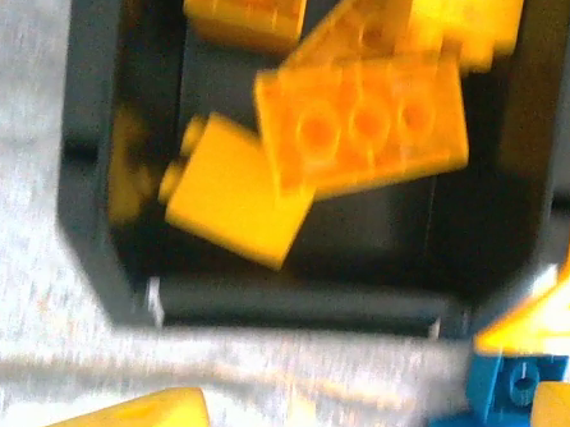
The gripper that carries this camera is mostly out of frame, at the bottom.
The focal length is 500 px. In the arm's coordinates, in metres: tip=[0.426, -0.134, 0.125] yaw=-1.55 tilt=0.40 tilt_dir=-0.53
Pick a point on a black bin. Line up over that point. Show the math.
Black bin: pixel (87, 109)
Where the gripper would land: (321, 315)
Error right in the picture ≈ -0.053 m
Error up in the picture ≈ 0.057 m
Picture right, in the arm's axes = (cos(yaw), sin(yaw)) = (cos(-1.55), sin(-1.55)) = (0.021, -1.000)
Picture up, in the arm's axes = (-sin(yaw), cos(yaw)) = (1.000, 0.021)
Move = error right × picture right + error up × picture up = -0.053 × (0.021, -1.000) + 0.057 × (1.000, 0.021) = (0.056, 0.054) m
Goal = tip + move = (0.426, -0.134) + (0.056, 0.054) = (0.482, -0.080) m
Distance to move = √(0.056² + 0.054²) = 0.078 m
Lined up before the move (within 0.02 m)? 0.078 ≥ 0.02, so no
